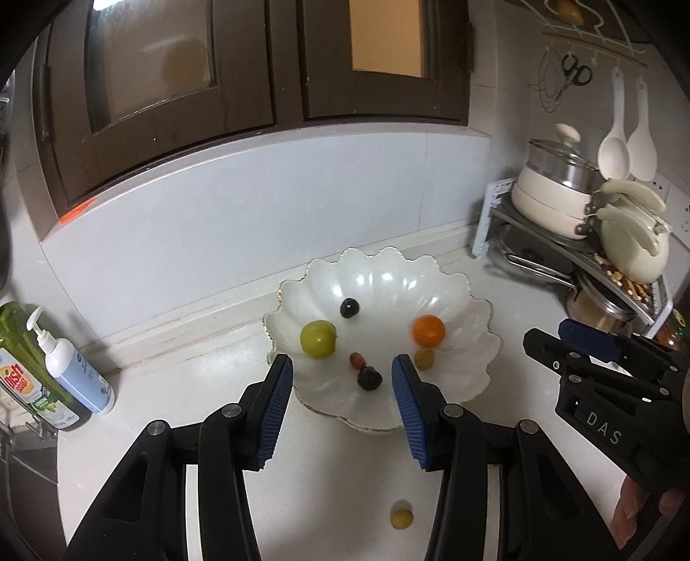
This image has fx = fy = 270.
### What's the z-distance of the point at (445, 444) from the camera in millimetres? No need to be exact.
67 mm

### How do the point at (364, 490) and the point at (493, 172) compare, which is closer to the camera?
the point at (364, 490)

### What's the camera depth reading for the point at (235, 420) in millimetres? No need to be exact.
71 mm

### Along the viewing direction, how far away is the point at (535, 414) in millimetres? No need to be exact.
253 mm

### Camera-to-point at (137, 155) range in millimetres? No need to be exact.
239 mm

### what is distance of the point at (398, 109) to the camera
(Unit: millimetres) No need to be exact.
368 mm

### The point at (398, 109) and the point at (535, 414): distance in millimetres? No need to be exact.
510 mm

